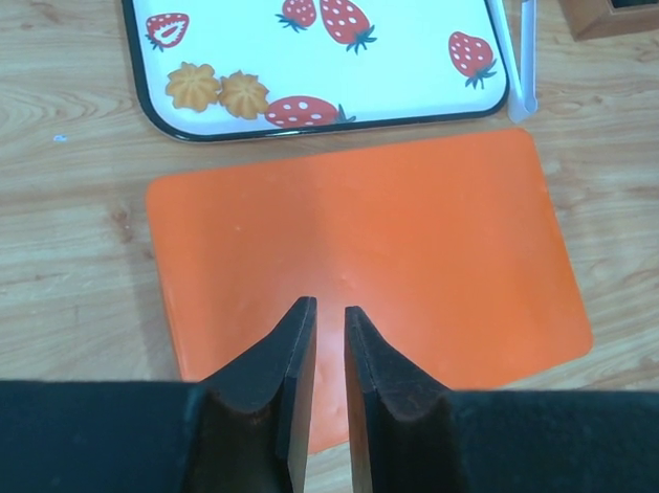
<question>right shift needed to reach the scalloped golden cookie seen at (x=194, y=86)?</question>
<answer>no</answer>
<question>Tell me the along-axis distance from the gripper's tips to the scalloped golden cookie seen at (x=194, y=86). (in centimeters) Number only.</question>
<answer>27</answer>
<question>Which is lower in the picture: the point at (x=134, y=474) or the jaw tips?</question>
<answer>the point at (x=134, y=474)</answer>
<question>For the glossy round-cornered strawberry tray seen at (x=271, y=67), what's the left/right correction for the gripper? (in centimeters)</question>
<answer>left by 6</answer>
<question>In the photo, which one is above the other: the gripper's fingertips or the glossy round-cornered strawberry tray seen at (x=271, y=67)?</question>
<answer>the glossy round-cornered strawberry tray seen at (x=271, y=67)</answer>
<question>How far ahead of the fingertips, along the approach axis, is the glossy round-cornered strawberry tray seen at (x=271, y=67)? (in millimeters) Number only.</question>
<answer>301</answer>
